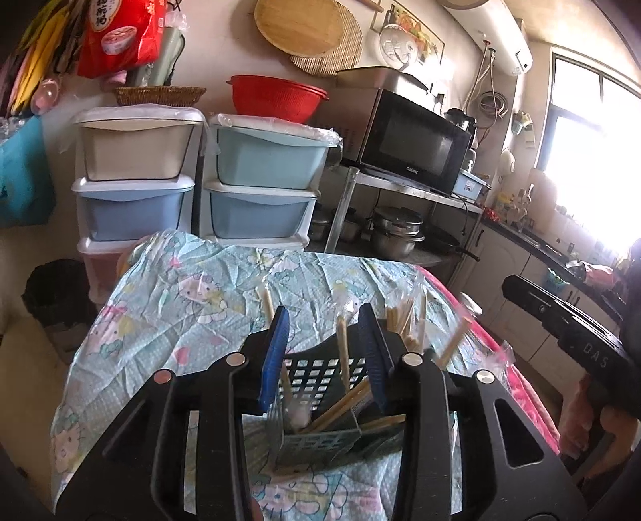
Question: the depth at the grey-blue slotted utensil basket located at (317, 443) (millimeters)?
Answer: 154

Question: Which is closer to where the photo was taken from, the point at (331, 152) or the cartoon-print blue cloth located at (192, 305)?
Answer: cartoon-print blue cloth located at (192, 305)

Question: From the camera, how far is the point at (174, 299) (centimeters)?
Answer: 35

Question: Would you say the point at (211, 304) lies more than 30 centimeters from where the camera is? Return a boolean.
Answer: true

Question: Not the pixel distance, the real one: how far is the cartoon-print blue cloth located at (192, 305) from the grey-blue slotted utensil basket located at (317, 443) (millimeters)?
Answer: 296

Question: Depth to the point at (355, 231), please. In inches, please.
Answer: 44

